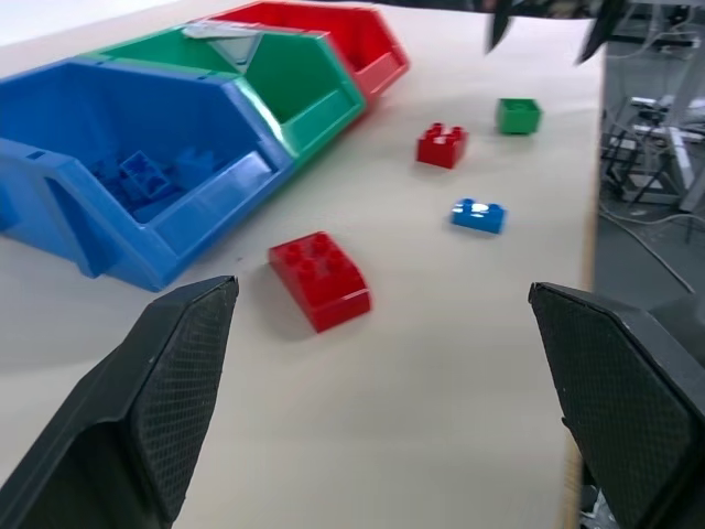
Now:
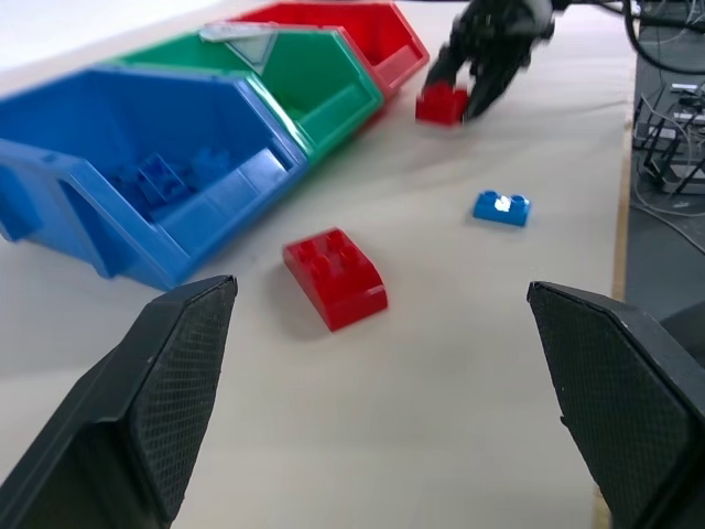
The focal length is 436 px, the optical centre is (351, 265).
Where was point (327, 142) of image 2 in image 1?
[312, 146]
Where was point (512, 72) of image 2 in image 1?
moved
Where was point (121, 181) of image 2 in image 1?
[102, 177]
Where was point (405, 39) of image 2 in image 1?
[388, 45]
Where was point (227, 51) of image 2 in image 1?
[210, 49]
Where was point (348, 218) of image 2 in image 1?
[331, 220]
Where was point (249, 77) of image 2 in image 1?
[237, 80]
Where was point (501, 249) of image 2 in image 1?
[479, 255]
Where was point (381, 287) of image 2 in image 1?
[366, 290]
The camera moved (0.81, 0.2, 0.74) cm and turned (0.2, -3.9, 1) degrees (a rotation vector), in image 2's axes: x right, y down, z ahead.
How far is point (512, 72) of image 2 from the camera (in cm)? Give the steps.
In image 1: it moved, so can't triangulate
Depth by eye ≈ 35.0 cm
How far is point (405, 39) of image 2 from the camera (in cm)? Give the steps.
In image 1: (388, 45)
Lens distortion: small
Corrected for the turn = (388, 45) rotated by (-0.2, 3.9, -1) degrees = (414, 44)
Parallax in x = 414 − 405 = 9 px, too small to triangulate
Depth by eye ≈ 43.2 cm
